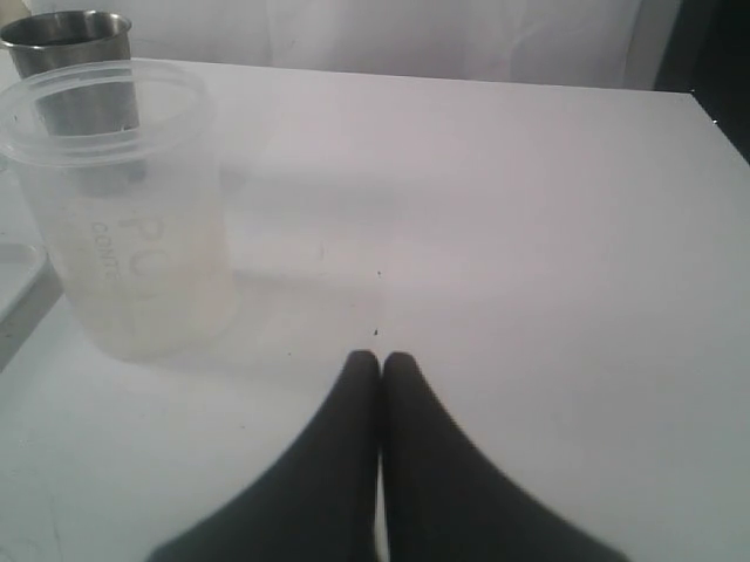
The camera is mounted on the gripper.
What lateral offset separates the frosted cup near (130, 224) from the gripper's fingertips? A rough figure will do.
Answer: Left 11 centimeters
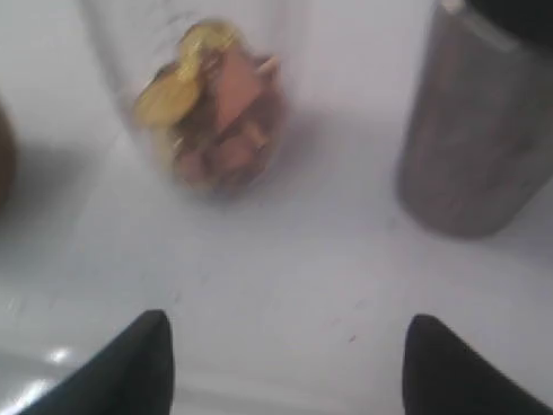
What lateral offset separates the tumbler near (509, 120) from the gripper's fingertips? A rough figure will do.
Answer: Right 8 centimeters
